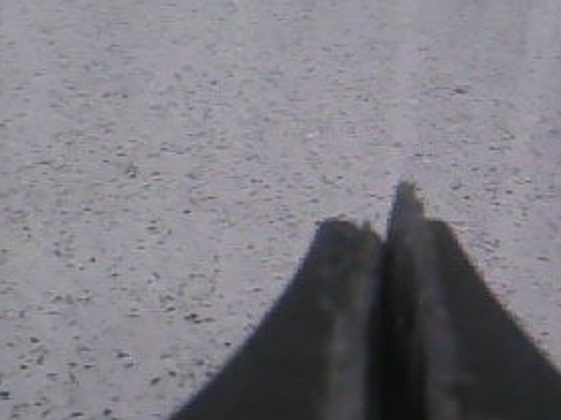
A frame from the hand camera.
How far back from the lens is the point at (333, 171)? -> About 35.0 centimetres from the camera.
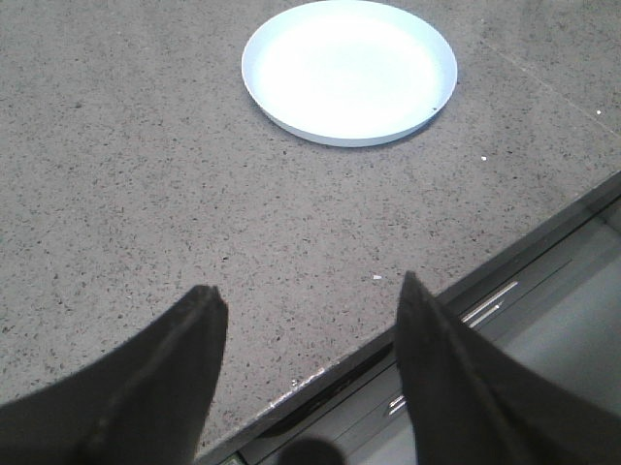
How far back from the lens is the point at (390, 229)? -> About 33.3 centimetres from the camera.
